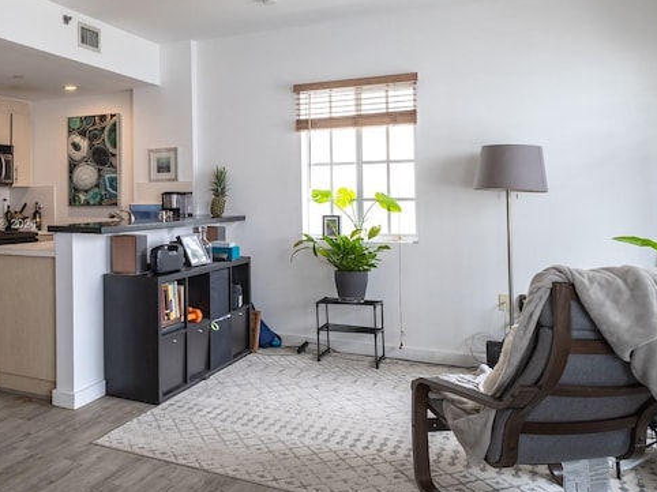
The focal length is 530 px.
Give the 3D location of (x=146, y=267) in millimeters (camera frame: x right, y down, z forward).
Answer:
(-1198, 142, 3426)

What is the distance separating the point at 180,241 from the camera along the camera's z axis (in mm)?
3636

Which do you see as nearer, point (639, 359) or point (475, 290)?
point (639, 359)

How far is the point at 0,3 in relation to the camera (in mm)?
3291

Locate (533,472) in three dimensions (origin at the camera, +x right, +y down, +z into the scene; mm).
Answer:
(926, 1024, 2505)

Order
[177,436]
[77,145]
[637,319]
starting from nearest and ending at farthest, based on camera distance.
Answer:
[637,319], [177,436], [77,145]

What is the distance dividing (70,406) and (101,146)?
9.56 ft

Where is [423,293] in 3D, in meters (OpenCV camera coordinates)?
(0.74, 0.37, 4.24)

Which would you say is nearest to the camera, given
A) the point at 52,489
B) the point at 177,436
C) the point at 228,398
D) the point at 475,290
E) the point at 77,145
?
the point at 52,489

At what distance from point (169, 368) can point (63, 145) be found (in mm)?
3254

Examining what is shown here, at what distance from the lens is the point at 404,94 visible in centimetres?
420

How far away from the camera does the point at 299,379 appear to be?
378 cm

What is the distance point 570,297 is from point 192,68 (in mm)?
4092

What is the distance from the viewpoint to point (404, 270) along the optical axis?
4.29 meters

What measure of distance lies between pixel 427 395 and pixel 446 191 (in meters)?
2.24

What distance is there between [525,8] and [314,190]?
2094 mm

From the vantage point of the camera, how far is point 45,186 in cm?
545

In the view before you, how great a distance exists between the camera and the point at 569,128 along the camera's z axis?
150 inches

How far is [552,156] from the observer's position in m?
3.85

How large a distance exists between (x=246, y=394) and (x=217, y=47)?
3105mm

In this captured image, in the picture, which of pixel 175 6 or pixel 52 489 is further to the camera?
pixel 175 6

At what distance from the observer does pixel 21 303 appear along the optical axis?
10.9 ft

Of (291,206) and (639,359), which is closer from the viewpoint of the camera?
(639,359)
